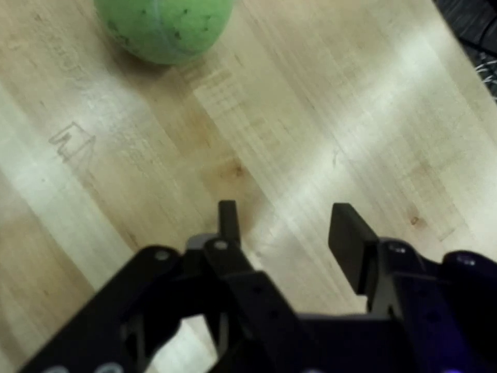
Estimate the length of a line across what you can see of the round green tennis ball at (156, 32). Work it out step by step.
Real span ≈ 5.1 cm
Endpoints: (109, 32), (221, 32)
Span in the image = 221 − 109 = 112 px
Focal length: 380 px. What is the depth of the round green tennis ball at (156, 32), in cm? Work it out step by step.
Depth = focal length × real span / span in the image = 380 × 5.1 / 112 = 17.3 cm
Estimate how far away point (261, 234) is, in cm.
22.1
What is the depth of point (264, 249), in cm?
22.2
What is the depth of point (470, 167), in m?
0.259
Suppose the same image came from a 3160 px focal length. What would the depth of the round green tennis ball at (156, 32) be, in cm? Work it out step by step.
Depth = focal length × real span / span in the image = 3160 × 5.1 / 112 = 143.9 cm
